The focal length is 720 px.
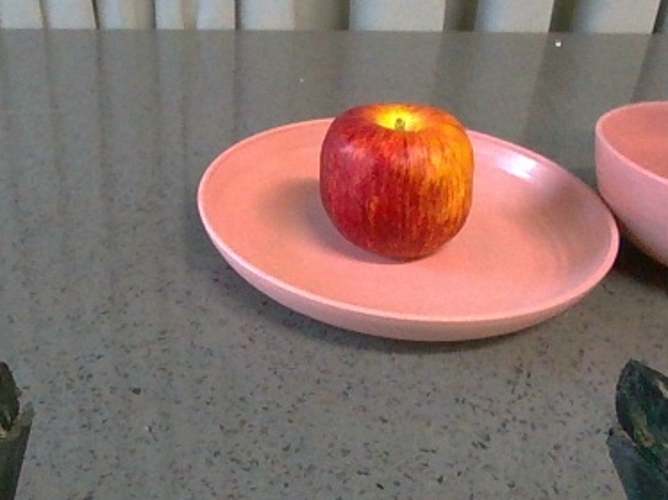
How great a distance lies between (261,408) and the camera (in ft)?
0.84

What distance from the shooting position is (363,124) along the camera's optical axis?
31.6cm

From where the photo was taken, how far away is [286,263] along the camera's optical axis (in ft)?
1.08

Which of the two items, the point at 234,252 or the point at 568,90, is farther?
the point at 568,90

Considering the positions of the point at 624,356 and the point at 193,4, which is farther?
the point at 193,4

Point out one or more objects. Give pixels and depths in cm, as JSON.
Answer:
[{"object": "apple", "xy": [395, 179], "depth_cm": 30.0}, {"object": "plate", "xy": [526, 268], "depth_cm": 33.8}]

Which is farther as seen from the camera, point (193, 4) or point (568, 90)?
point (193, 4)

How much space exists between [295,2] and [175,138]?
314 mm

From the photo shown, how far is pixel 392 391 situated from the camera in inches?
10.59

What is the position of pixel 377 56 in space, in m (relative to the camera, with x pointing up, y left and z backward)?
(0.175, -0.038, -0.647)

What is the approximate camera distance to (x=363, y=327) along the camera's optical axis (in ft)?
0.91

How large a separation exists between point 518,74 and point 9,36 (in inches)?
18.40

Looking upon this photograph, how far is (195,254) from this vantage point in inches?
13.34

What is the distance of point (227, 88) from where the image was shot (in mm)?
554

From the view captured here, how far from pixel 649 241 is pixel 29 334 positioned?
0.890 feet

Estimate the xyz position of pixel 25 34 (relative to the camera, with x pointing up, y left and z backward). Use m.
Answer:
(0.208, 0.296, -0.648)

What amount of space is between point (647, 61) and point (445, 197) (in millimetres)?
458

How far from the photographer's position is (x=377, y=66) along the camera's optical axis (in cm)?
62.1
